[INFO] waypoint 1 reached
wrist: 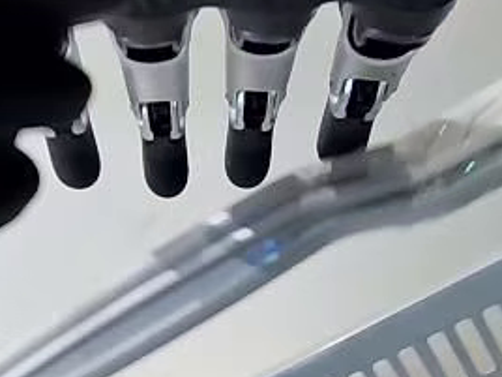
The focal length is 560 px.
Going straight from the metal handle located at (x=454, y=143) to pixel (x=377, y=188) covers 1.9 cm.
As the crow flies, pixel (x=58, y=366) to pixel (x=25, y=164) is 10.2 cm.
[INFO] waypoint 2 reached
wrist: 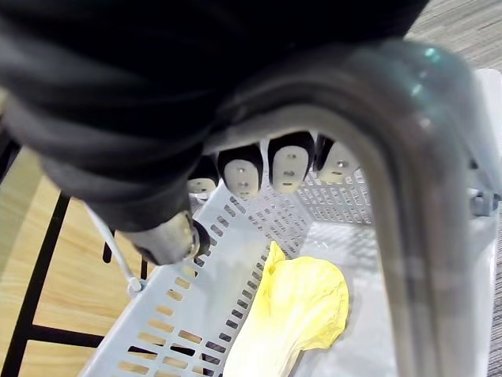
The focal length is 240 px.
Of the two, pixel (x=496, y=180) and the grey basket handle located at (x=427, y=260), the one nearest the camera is the grey basket handle located at (x=427, y=260).
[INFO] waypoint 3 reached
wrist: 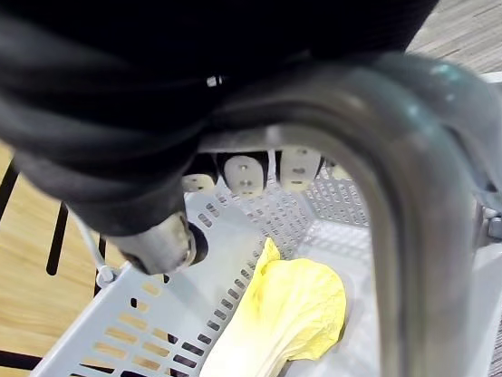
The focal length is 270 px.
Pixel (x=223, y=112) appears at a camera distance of 6.6 cm.
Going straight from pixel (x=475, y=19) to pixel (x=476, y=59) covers 19.3 cm.
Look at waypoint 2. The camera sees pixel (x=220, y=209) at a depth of 25.5 cm.
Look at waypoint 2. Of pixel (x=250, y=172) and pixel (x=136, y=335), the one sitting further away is pixel (x=136, y=335).
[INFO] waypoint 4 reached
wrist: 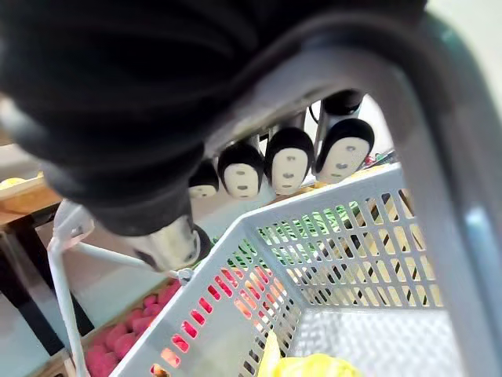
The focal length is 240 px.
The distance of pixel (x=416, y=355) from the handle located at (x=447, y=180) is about 29.4 cm.
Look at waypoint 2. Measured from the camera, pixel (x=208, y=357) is 23.9 cm away.
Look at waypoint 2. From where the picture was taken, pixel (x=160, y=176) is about 6.3 cm away.
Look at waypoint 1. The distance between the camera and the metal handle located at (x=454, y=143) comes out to 13.8 cm.
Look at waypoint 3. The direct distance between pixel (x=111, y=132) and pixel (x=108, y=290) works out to 16.3 cm.
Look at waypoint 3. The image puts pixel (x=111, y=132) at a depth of 5.4 cm.
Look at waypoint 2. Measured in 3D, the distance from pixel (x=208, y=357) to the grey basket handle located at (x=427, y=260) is 25.5 cm.
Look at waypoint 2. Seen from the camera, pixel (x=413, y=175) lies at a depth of 5.3 cm.
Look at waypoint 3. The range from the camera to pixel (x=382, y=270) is 6.7 cm.
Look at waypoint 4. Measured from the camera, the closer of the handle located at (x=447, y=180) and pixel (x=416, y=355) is the handle located at (x=447, y=180).
